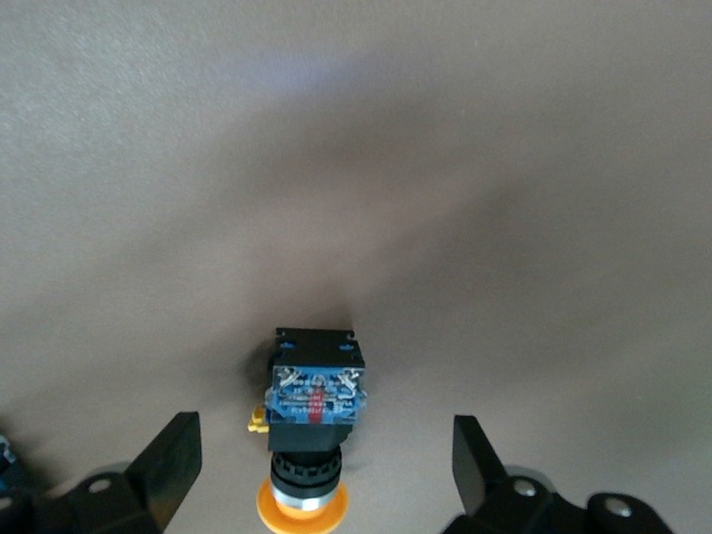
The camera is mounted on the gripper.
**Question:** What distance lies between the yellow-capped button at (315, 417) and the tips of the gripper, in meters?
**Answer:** 0.016

